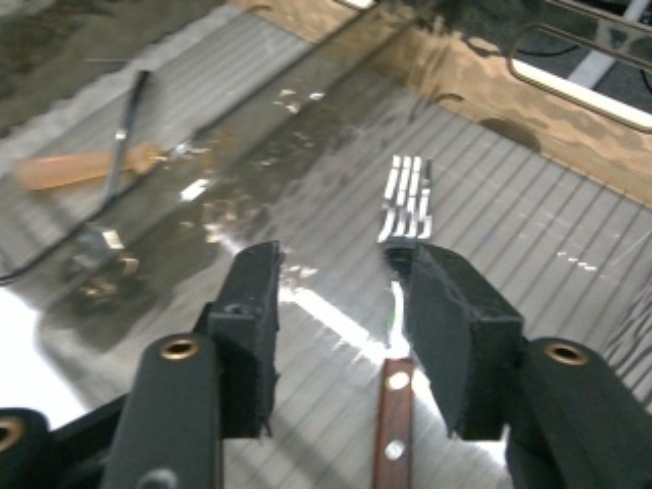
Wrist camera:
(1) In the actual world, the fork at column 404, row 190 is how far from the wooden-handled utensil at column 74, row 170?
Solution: 7.5 inches
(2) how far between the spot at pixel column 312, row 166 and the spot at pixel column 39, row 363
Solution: 6.4 inches
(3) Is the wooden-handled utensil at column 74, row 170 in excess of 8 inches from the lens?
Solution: Yes
